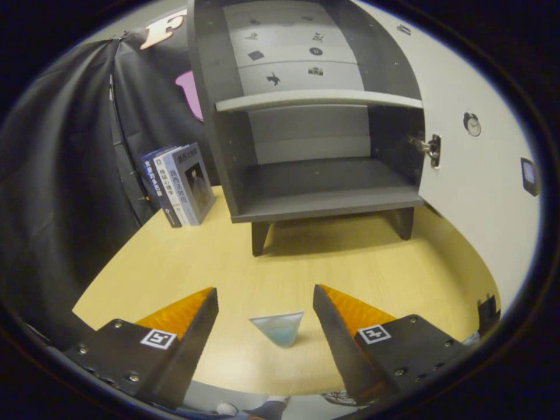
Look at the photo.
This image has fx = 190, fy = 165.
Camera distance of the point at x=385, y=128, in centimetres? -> about 36.5 centimetres
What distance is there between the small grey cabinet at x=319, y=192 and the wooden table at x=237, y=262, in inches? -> about 8.6 inches
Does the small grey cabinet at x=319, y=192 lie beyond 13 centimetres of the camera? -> yes
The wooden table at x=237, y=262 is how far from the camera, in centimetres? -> about 35.8 centimetres
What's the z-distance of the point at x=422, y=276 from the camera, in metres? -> about 0.258 metres
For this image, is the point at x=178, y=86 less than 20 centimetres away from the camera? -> no
